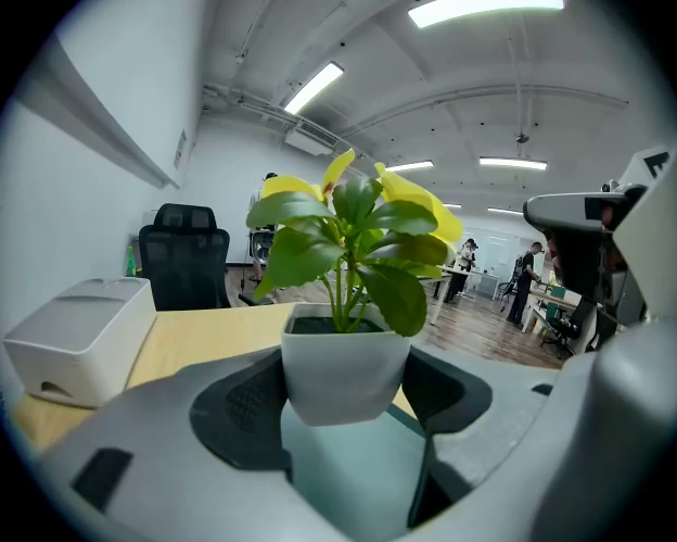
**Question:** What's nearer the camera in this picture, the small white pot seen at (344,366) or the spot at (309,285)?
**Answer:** the small white pot seen at (344,366)

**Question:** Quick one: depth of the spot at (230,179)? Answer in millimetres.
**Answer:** around 2766 millimetres

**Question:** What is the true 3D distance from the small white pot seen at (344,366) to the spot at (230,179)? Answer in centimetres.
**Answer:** around 396.6 centimetres

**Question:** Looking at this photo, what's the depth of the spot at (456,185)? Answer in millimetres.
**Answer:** around 4963 millimetres

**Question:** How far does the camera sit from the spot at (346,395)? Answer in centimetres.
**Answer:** around 6.4 centimetres

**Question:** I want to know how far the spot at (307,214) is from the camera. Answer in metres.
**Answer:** around 0.063 metres

